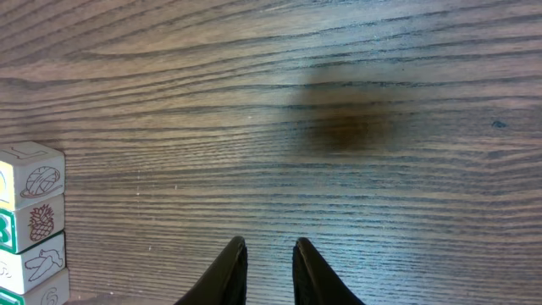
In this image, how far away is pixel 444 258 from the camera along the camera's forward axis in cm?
13.0

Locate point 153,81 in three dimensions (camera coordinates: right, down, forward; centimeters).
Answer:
(-6.2, -3.8, 14.8)

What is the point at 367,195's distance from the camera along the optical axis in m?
0.133

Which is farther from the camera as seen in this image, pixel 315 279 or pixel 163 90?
pixel 163 90

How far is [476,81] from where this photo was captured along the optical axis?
0.111 metres

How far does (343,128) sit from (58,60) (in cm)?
16.9

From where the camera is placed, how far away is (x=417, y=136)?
12.1 centimetres

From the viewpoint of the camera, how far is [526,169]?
113mm

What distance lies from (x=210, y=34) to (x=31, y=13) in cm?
11.4

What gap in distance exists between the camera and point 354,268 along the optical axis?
0.143 m

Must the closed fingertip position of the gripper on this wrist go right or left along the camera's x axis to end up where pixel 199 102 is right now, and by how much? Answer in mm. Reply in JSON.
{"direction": "left", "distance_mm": 36}

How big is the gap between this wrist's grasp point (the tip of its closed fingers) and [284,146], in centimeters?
5.7

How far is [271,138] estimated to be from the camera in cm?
13.9

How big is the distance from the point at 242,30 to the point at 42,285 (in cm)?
21.7

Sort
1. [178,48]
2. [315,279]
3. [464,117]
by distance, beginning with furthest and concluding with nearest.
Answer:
[178,48] → [464,117] → [315,279]

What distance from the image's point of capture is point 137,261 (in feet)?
0.597

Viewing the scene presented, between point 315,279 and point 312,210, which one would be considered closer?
point 315,279

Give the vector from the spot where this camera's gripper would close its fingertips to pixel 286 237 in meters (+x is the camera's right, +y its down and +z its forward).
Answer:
(0.010, 0.012, 0.054)

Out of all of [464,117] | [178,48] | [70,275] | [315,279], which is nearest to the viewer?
[315,279]

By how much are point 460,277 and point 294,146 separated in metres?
0.101

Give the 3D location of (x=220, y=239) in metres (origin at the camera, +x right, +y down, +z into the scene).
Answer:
(-0.028, 0.051, 0.160)

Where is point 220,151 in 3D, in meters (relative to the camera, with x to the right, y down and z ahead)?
(-0.026, 0.000, 0.148)

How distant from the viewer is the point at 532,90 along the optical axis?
107mm

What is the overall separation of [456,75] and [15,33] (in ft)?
0.787

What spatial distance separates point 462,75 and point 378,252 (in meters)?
0.089

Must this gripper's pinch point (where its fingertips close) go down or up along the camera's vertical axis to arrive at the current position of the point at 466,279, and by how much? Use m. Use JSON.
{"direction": "down", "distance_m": 0.026}
